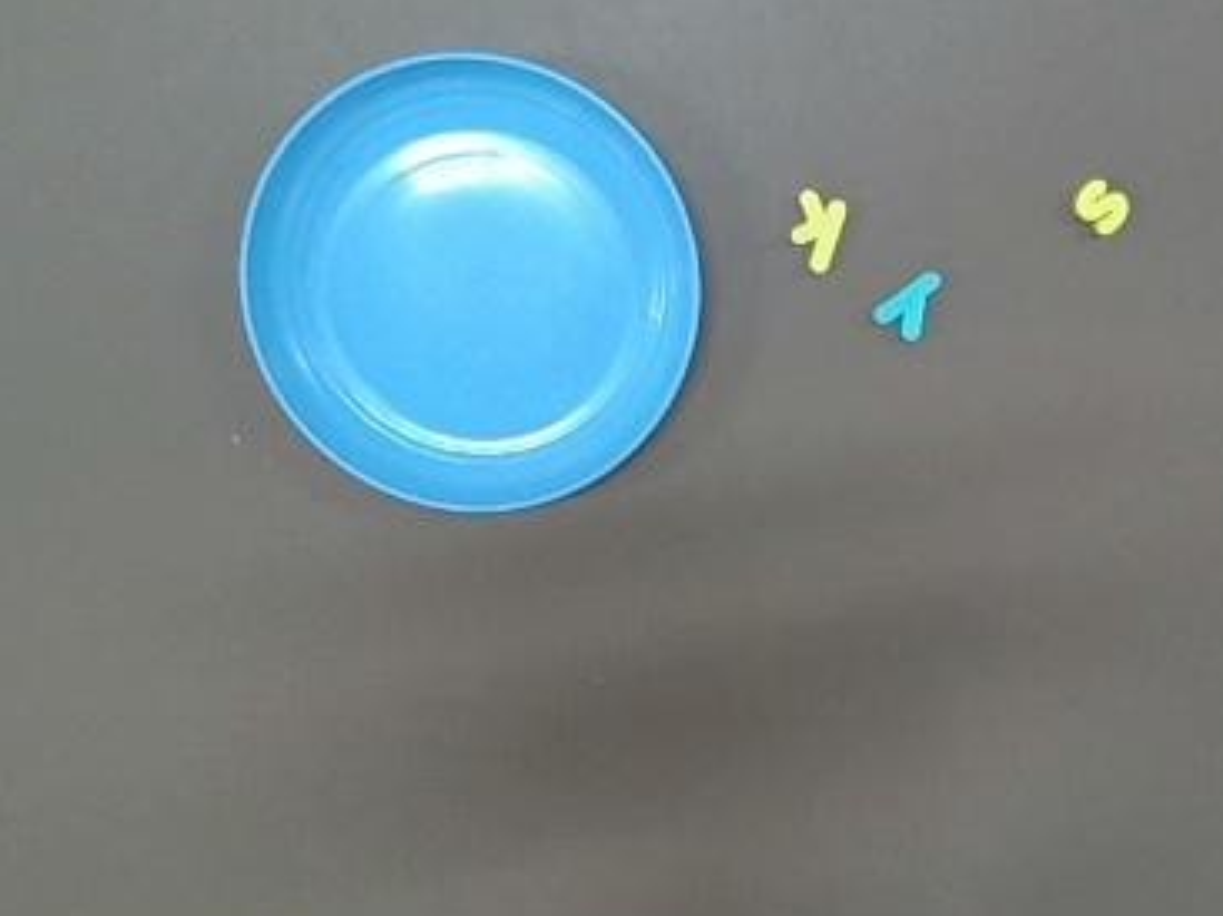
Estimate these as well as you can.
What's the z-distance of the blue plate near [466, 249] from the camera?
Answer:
57.6cm
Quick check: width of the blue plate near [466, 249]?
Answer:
19.9cm
